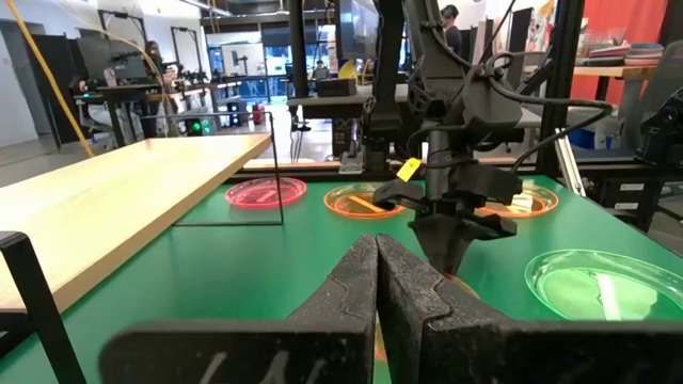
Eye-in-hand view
Operator: How far is the point at [364, 217] away from the point at [190, 185]?
[A] 0.475 m [B] 0.308 m
Robot: B
Operator: what depth is the point at [73, 234] at
[A] 0.235 m [B] 0.130 m
Robot: A
Operator: Between the point at [641, 287] and the point at [364, 217], what's closest to the camera?
[A] the point at [364, 217] [B] the point at [641, 287]
Robot: B
Operator: If you stretched a string from the point at [306, 306] straight to the point at [73, 234], how long would it be?
[A] 0.248 m [B] 0.144 m
Robot: A
Operator: I'm wondering how far the point at [151, 289] is from the point at [641, 287].
[A] 0.274 m [B] 0.554 m
Robot: B
